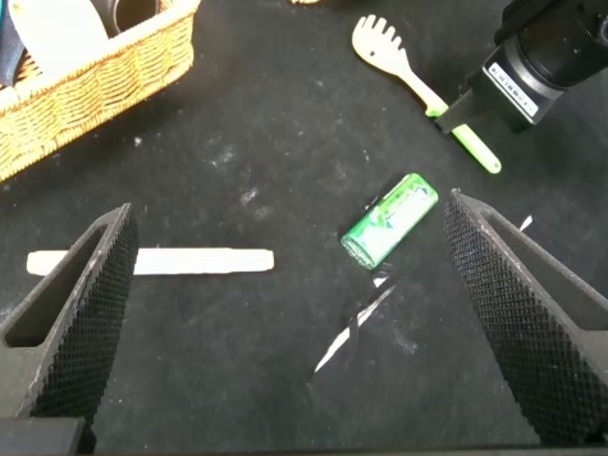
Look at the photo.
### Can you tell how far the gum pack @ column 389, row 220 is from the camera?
30.9 cm.

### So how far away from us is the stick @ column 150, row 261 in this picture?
25.4 cm.

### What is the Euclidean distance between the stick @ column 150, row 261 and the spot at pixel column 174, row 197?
5.2 cm.

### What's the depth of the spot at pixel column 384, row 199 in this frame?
31.9 cm.

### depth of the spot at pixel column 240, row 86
32.7 cm.

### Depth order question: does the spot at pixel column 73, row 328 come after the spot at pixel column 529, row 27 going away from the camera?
No.

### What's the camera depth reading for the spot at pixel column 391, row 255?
32.0 cm.

